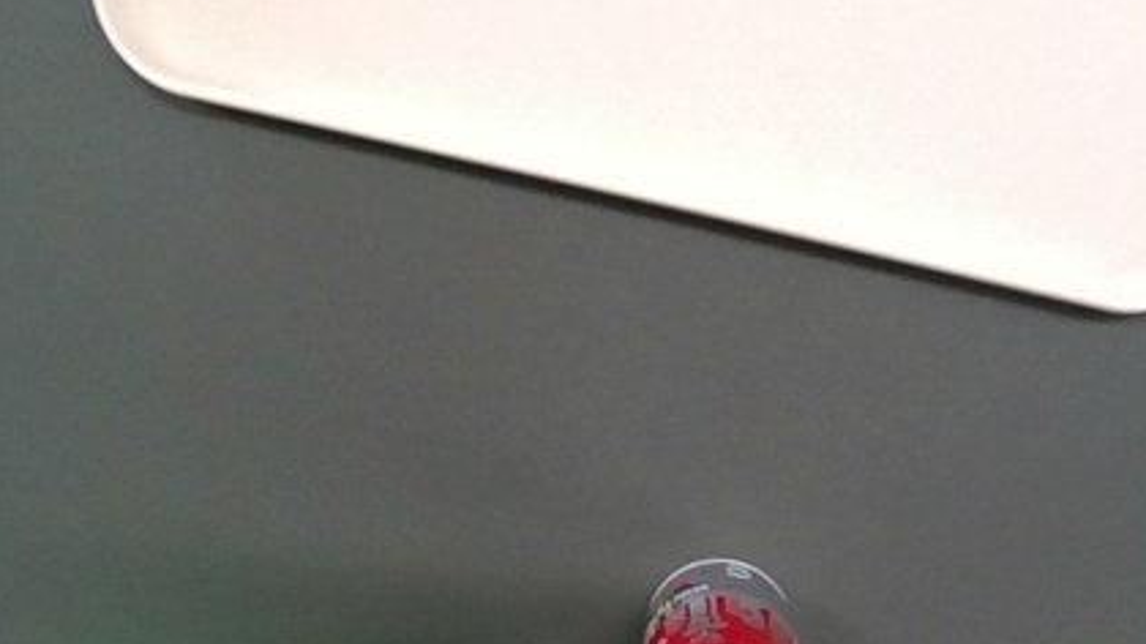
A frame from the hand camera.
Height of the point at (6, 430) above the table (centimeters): 0.0
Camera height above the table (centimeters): 34.6
